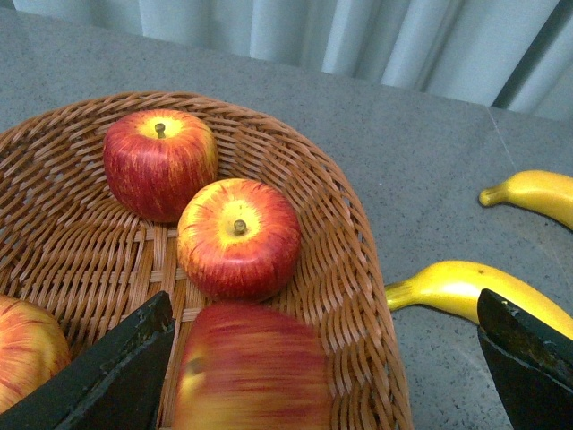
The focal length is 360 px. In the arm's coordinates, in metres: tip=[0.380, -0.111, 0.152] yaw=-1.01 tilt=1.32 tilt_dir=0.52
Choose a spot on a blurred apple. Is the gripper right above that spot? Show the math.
Blurred apple: pixel (252, 371)
Spot straight below the gripper: (260, 426)
Gap right in the picture ≈ -0.013 m
Gap up in the picture ≈ 0.004 m
Picture right, in the arm's axes = (cos(yaw), sin(yaw)) = (cos(-1.01), sin(-1.01)) = (0.532, -0.847)
Picture up, in the arm's axes = (-sin(yaw), cos(yaw)) = (0.847, 0.532)
Move = gap right · picture right + gap up · picture up = -0.013 · (0.532, -0.847) + 0.004 · (0.847, 0.532) = (-0.004, 0.013) m
Target = tip + move = (0.380, -0.111) + (-0.004, 0.013) = (0.376, -0.098) m
Distance to move = √((-0.004)² + 0.013²) = 0.014 m
Lined up (within 0.02 m)? 0.014 < 0.02, so yes
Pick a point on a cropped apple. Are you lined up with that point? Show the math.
Cropped apple: pixel (27, 350)
Spot straight below the gripper: (260, 426)
Gap right in the picture ≈ -0.099 m
Gap up in the picture ≈ 0.003 m
Picture right, in the arm's axes = (cos(yaw), sin(yaw)) = (cos(-1.01), sin(-1.01)) = (0.532, -0.847)
Picture up, in the arm's axes = (-sin(yaw), cos(yaw)) = (0.847, 0.532)
Move = gap right · picture right + gap up · picture up = -0.099 · (0.532, -0.847) + 0.003 · (0.847, 0.532) = (-0.050, 0.085) m
Target = tip + move = (0.380, -0.111) + (-0.050, 0.085) = (0.330, -0.026) m
Distance to move = √((-0.050)² + 0.085²) = 0.099 m
Lined up (within 0.02 m)? 0.099 ≥ 0.02, so no
